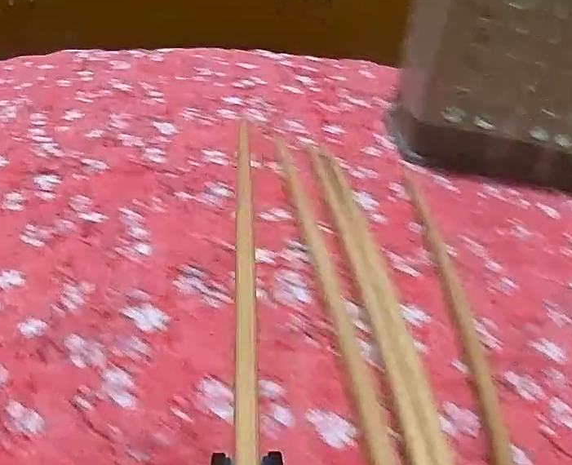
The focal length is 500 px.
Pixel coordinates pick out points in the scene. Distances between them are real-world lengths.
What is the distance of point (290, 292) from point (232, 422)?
56 millimetres

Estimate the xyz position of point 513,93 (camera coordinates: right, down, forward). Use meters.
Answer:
(0.116, -0.077, 0.236)

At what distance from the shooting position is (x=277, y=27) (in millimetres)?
1302

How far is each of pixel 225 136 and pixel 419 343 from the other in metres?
0.147

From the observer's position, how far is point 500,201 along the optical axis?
0.247 meters

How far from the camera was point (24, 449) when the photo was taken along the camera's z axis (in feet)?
0.381

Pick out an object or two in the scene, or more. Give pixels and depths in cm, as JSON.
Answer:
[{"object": "chopstick", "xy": [244, 303], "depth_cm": 16.1}]

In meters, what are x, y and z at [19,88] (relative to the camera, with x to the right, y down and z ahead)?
(-0.172, -0.105, 0.295)

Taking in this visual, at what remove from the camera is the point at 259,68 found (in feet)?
1.101

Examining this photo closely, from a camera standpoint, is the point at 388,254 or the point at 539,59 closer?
the point at 388,254

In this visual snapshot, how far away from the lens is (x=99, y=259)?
177mm

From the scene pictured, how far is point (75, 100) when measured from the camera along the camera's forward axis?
279 mm

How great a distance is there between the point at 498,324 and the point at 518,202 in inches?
3.92

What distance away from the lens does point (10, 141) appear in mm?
241

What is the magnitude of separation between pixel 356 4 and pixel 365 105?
112.7cm

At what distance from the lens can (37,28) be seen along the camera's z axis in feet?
3.884

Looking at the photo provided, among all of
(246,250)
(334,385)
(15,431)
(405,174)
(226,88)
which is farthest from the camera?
(226,88)

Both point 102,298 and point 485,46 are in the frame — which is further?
point 485,46
